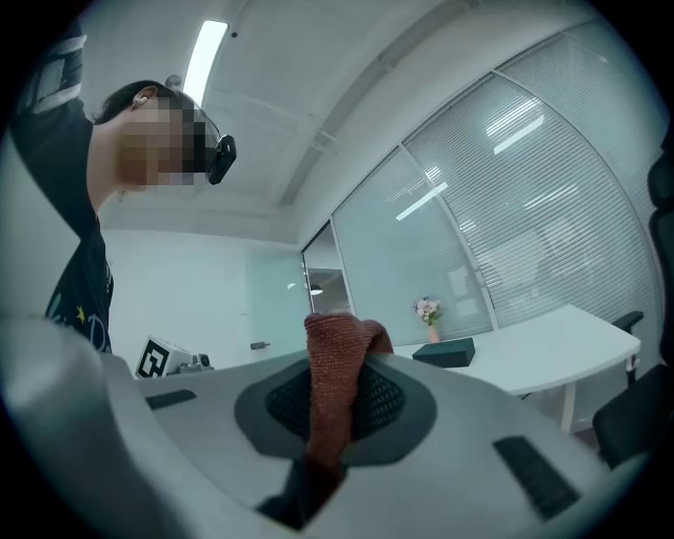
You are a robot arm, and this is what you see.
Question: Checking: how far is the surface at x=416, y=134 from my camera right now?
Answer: Estimated at 41.1 in.

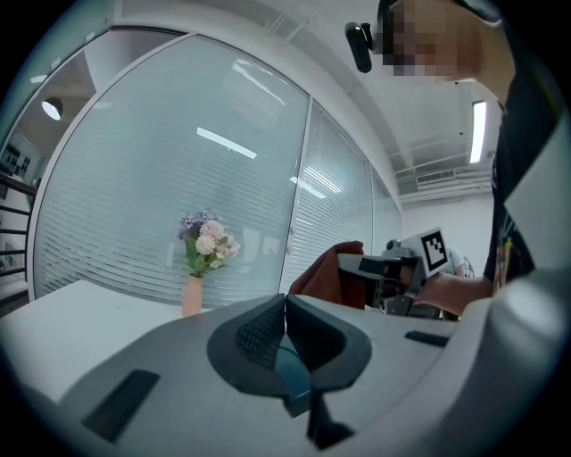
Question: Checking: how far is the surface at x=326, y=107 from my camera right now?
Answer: Estimated at 39.9 in.

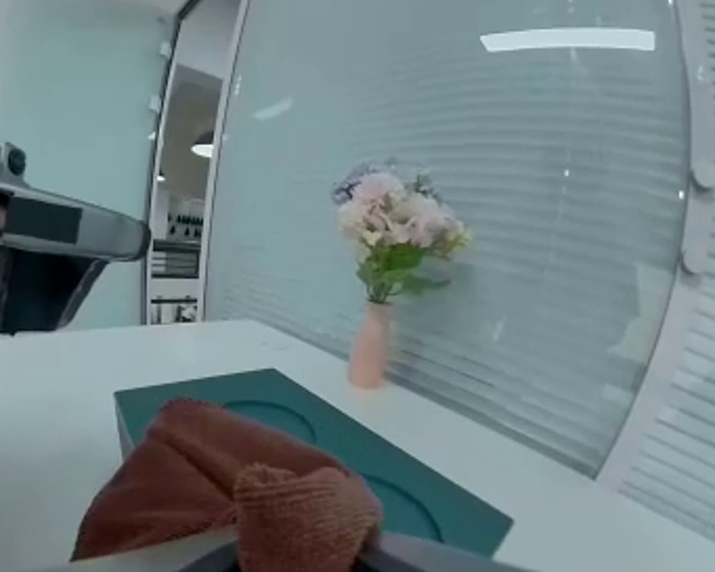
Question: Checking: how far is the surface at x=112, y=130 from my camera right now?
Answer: Estimated at 55.8 in.

